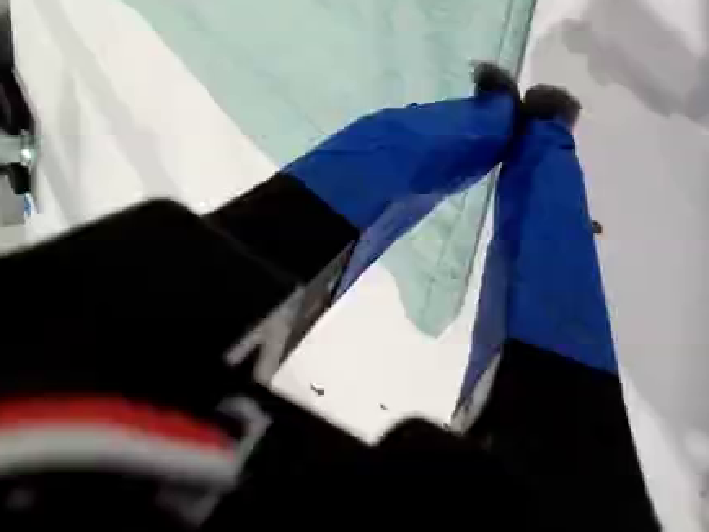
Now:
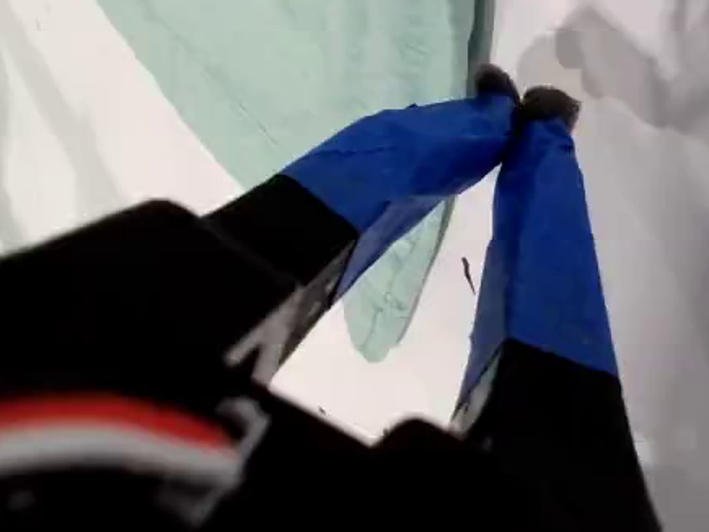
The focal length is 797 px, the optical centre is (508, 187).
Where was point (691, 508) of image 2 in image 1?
out of view
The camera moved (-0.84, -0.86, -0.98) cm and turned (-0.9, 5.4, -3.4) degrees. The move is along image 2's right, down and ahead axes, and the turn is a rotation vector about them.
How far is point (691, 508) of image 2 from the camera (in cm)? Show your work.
Match in image 1: out of view, so can't triangulate
Depth by eye ≈ 20.5 cm
